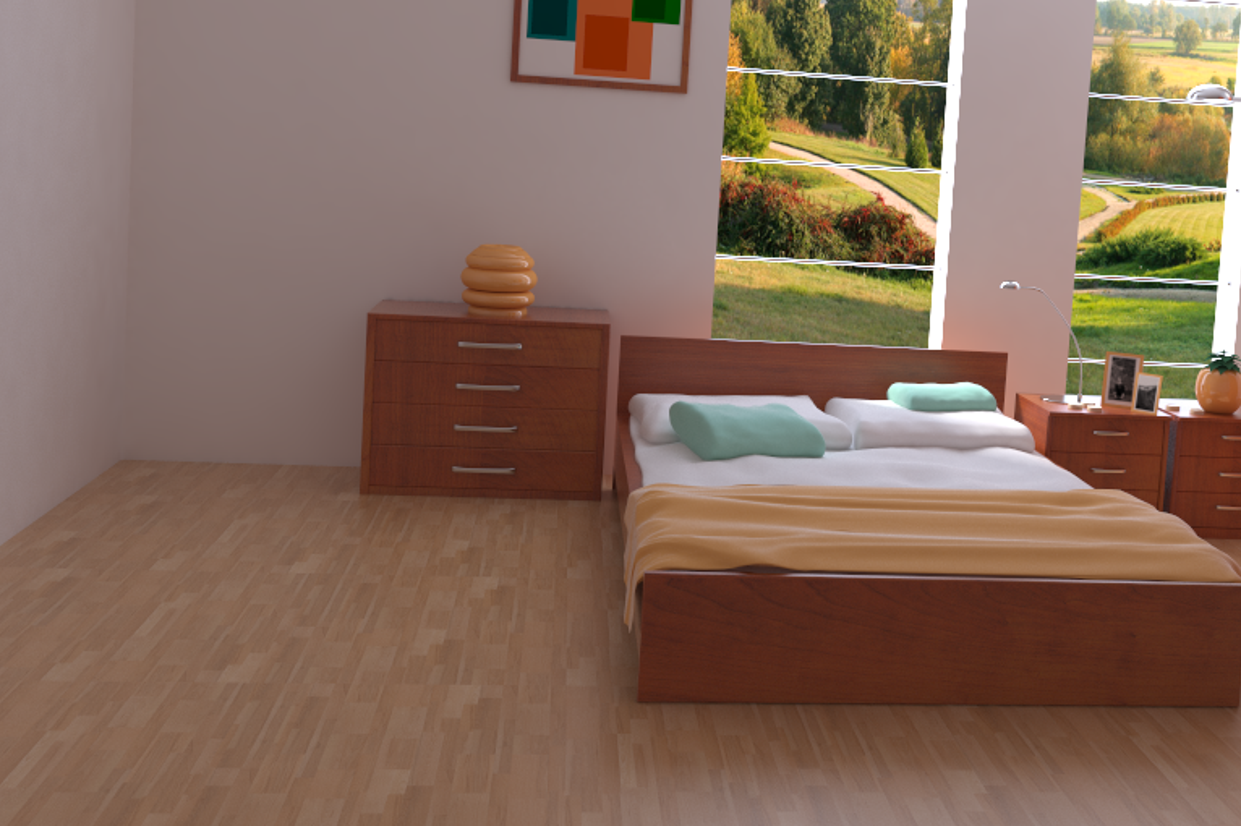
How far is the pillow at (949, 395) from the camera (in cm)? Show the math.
Edge pixels: (887, 398), (994, 397)
Physical size ≈ 37.7 cm
Size in pixels = √((994 − 887)² + (398 − 397)²) = 107 px
Focal length ≈ 1440 px
Depth = focal length × physical size ÷ size in pixels = 1440 × 37.7 ÷ 107 = 507.4 cm
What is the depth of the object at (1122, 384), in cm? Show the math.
Edge pixels: (1125, 353), (1118, 408)
Physical size ≈ 19.6 cm
Size in pixels = √((1125 − 1118)² + (408 − 353)²) = 55 px
Depth = focal length × physical size ÷ size in pixels = 1440 × 19.6 ÷ 55 = 513.2 cm
